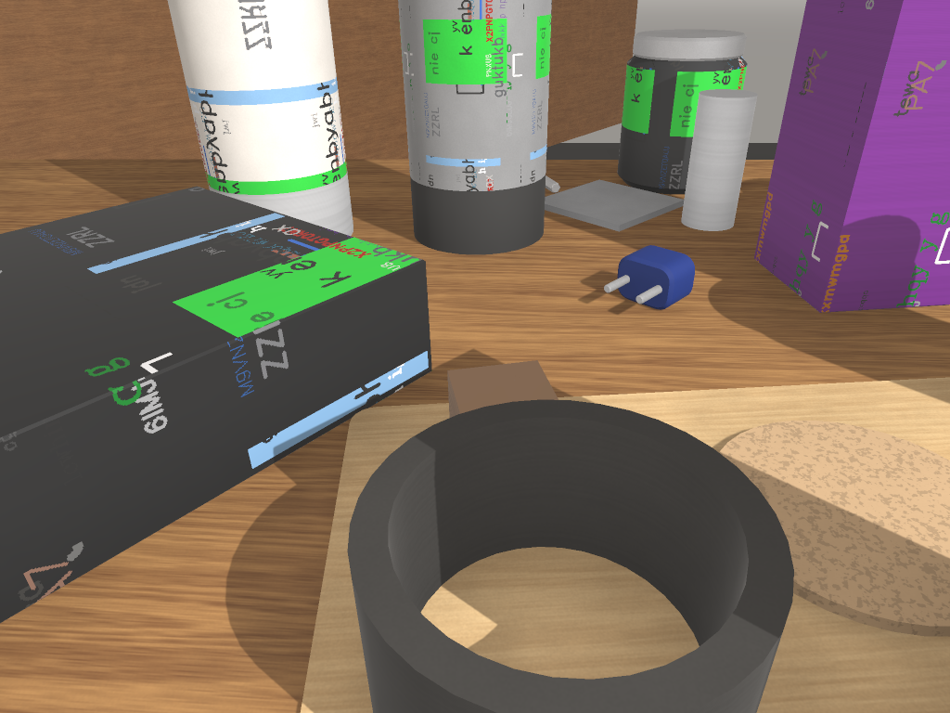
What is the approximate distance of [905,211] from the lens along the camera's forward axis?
1.025 feet

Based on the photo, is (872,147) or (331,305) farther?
(872,147)

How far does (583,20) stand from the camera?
13.847 feet

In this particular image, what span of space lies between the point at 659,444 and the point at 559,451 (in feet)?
0.092

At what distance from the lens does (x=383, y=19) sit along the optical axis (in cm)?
305.7

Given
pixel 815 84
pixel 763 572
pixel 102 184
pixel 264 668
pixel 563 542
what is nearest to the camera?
pixel 763 572

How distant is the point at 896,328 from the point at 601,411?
0.223m

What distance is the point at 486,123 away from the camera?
376mm

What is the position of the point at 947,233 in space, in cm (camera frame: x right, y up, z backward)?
(22.8, 5.9, -32.0)

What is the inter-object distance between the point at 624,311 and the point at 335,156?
0.206 meters

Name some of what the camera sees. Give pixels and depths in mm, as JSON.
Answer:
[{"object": "jar", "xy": [672, 100], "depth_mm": 479}, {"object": "cylinder", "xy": [717, 158], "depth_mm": 421}]

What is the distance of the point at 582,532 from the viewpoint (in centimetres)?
19.6

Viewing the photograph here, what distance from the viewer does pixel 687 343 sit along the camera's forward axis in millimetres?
312

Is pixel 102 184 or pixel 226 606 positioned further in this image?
pixel 102 184

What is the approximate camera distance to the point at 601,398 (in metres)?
0.271

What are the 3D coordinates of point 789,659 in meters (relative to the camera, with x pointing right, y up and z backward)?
(0.079, -0.076, -0.168)

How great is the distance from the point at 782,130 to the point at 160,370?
33.1cm

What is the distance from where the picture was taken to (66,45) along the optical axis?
214.7 centimetres
